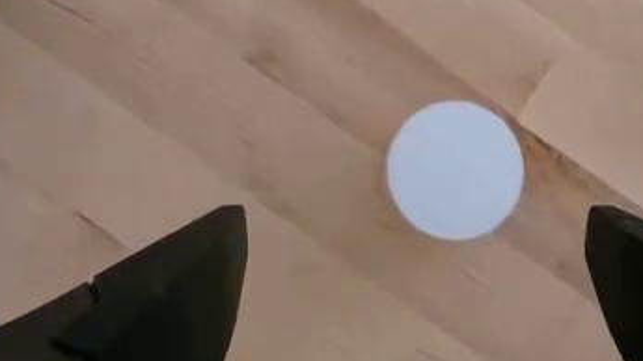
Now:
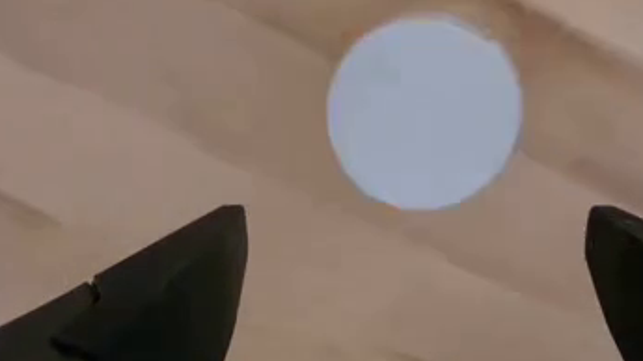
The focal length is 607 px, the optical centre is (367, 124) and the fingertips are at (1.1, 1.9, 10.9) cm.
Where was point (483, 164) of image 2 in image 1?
[489, 217]
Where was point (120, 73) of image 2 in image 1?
[214, 139]
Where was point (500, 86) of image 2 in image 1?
[511, 164]
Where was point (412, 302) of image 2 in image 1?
out of view
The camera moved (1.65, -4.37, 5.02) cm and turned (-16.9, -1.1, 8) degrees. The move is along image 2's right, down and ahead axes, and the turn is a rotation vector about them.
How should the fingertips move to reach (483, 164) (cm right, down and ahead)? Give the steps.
Match in image 1: (489, 217)
Lens distortion: small
Without the rotation = (489, 217) rotated by (16.9, 1.1, -8) degrees = (501, 18)
Disparity in y = 18 - 164 = -146 px
Pixels from centre = 18 - 124 = -106 px
Depth = (focal length × move down - pixels from centre × move ahead) / disparity = (607 × (-4.37) - (-106) × 5.02) / (-146) = (-2652.59 - (-532.12)) / (-146) = -2120.47 / (-146) = 14.5 cm
Right of the camera = (x - centre x) × depth / focal length = (483 - 367) × 14.5 / 607 = 2.8 cm
Down from the camera = (y - centre y) × depth / focal length = (164 - 124) × 14.5 / 607 = 1.0 cm
From the fingertips = (right, down, depth) - fingertips = (2.8, 1.0, 14.5) - (1.1, 1.9, 10.9) = (1.7, -0.9, 3.6) cm
Between the fingers? no
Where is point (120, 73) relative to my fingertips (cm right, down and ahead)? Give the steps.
Match in image 1: (214, 139)
Lens distortion: small
Without the rotation = (214, 139) rotated by (16.9, 1.1, -8) degrees = (213, -22)
Disparity in y = -22 - 73 = -95 px
Pixels from centre = -22 - 124 = -146 px
Depth = (focal length × move down - pixels from centre × move ahead) / disparity = (607 × (-4.37) - (-146) × 5.02) / (-95) = (-2652.59 - (-732.92)) / (-95) = -1919.67 / (-95) = 20.2 cm
Right of the camera = (x - centre x) × depth / focal length = (120 - 367) × 20.2 / 607 = -8.2 cm
Down from the camera = (y - centre y) × depth / focal length = (73 - 124) × 20.2 / 607 = -1.7 cm
From the fingertips = (right, down, depth) - fingertips = (-8.2, -1.7, 20.2) - (1.1, 1.9, 10.9) = (-9.3, -3.6, 9.3) cm
Between the fingers? no
